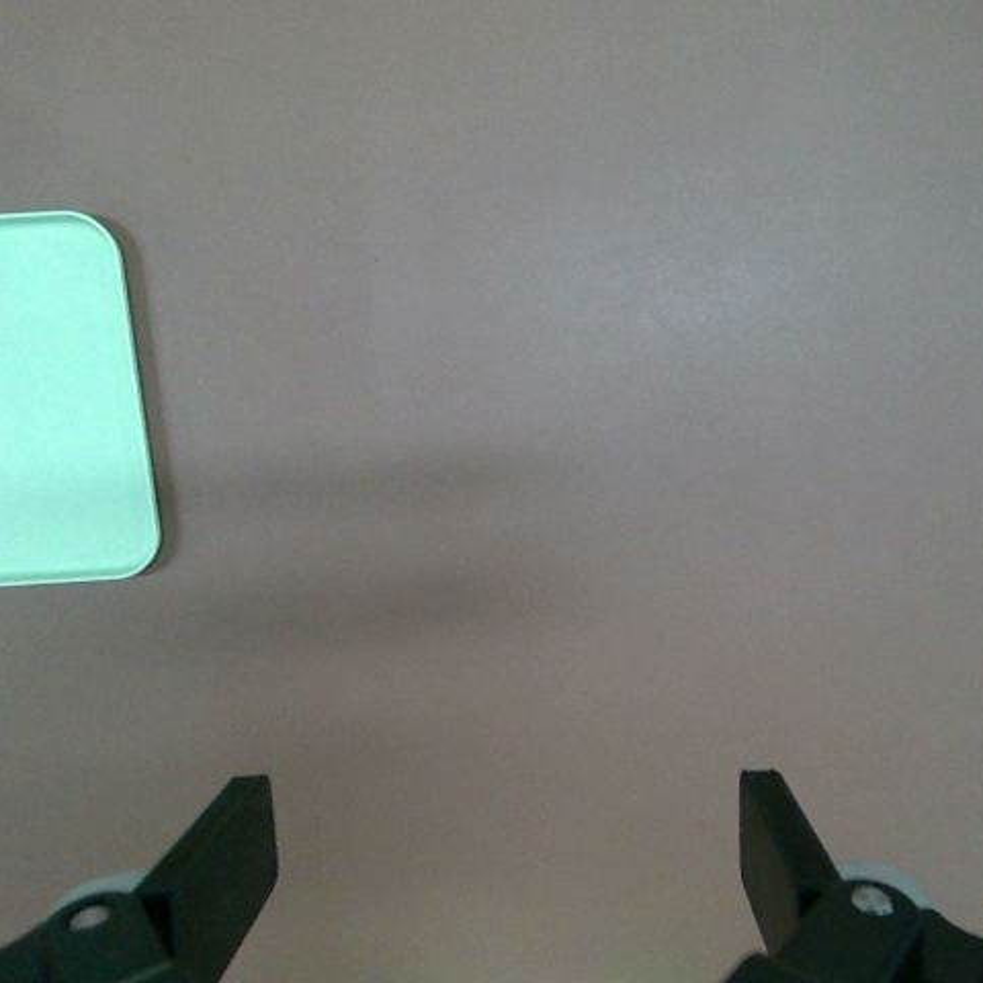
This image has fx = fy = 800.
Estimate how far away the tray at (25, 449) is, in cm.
58.2
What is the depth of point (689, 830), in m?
0.644
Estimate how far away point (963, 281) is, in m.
0.576
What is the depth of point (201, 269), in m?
0.565
